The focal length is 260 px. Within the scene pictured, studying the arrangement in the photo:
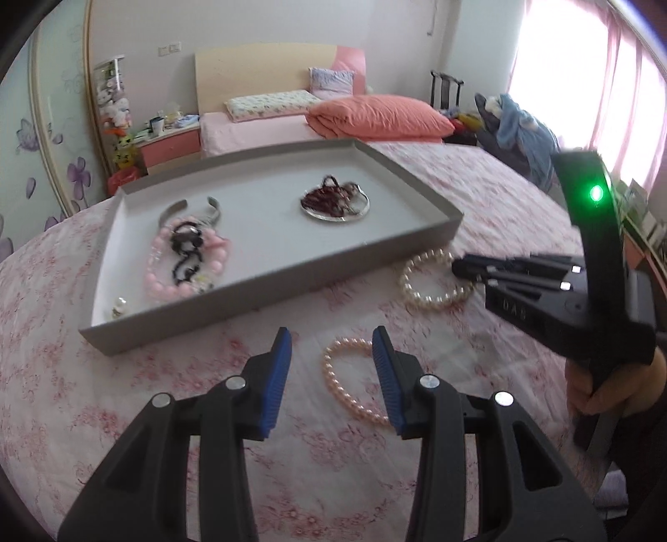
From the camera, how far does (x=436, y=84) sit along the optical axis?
1.928 metres

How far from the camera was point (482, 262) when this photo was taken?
18.1 centimetres

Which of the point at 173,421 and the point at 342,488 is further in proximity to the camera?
the point at 342,488

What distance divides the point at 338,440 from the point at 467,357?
0.344ft

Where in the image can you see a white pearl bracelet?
(434,288)

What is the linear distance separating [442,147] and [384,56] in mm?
2397

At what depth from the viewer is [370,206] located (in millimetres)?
268

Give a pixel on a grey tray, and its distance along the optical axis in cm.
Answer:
[434, 236], 21.2 cm

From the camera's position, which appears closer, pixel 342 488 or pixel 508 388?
pixel 342 488

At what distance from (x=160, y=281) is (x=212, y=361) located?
0.089 m

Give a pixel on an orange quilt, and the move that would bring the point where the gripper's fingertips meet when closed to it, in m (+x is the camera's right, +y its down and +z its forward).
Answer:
(375, 117), offset (0.206, -0.770, 0.917)

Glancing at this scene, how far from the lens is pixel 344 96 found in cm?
178.0

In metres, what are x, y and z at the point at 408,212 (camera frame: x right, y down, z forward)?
(0.084, -0.066, 0.269)

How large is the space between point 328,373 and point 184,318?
9.6cm

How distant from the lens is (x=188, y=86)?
1.365m

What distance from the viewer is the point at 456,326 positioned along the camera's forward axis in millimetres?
175

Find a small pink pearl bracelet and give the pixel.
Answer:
[350, 384]

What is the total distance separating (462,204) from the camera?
0.306m

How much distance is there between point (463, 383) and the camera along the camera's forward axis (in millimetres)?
144

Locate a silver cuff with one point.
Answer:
(190, 211)

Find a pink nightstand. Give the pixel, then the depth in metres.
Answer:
(171,146), 1.376 metres

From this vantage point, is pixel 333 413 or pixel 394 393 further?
pixel 333 413

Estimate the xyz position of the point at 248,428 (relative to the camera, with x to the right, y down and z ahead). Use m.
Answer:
(-0.025, 0.046, 0.062)
